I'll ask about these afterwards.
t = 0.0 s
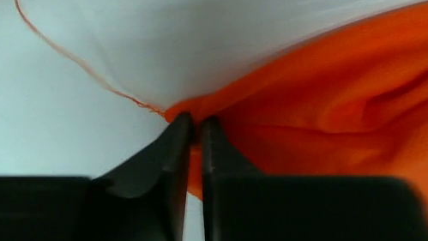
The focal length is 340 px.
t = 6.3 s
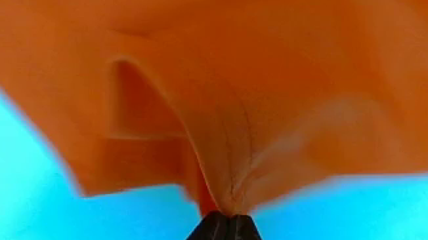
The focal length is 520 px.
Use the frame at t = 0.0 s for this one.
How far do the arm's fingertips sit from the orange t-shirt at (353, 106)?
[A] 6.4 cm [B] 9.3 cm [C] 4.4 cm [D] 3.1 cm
[A]

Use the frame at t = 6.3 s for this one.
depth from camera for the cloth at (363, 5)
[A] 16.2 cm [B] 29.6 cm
[A]

